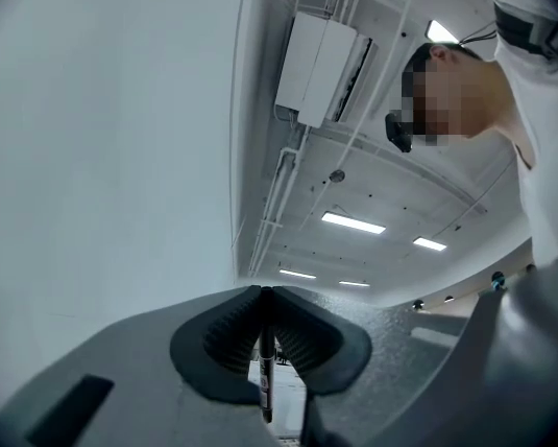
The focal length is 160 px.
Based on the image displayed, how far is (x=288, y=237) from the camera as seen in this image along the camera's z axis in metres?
5.04

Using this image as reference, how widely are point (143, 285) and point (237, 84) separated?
3.465ft

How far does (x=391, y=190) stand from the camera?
2.94 metres

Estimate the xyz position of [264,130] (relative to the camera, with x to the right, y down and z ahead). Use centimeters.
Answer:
(-17.6, -121.1, 182.8)

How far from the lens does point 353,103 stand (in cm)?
126.1

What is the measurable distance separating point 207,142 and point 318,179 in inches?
104.42

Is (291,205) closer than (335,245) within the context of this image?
Yes

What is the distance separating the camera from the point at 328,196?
338.3 centimetres

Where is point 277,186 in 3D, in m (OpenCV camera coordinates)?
(-0.011, -0.485, 2.020)

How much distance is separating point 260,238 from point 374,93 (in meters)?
2.92

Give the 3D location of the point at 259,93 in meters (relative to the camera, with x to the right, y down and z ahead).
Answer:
(-0.194, -1.412, 1.381)

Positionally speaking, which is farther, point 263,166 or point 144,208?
point 263,166

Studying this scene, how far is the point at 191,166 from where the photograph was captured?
580 millimetres

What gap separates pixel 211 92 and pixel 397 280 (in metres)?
7.13

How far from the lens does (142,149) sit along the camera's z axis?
0.964ft

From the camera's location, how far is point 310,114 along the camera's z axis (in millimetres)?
1323

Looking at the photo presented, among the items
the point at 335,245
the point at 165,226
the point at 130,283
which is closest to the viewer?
the point at 130,283

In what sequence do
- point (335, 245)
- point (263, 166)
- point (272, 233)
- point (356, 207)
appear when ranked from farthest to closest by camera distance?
point (335, 245) > point (356, 207) > point (272, 233) > point (263, 166)

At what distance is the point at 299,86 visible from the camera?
111.4 cm

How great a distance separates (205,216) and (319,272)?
578.1 centimetres

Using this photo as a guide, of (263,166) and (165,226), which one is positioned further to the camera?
(263,166)

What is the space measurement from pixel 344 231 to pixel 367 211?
37.92 inches

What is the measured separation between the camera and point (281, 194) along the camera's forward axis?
231.4 cm
